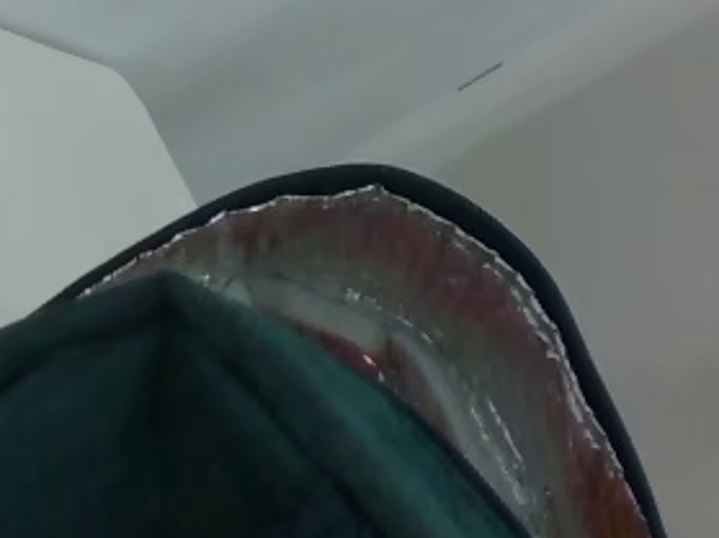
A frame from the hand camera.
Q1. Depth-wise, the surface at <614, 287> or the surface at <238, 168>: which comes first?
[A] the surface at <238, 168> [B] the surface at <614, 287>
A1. A

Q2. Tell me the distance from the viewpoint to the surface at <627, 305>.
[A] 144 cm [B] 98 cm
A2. A

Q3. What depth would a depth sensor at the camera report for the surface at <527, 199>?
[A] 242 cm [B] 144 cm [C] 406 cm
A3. B

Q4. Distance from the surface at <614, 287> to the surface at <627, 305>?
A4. 2 cm

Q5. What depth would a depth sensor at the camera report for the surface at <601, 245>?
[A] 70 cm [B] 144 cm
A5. B

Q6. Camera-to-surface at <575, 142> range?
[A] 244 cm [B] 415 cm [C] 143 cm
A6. C

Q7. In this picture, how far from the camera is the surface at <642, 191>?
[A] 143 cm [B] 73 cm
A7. A

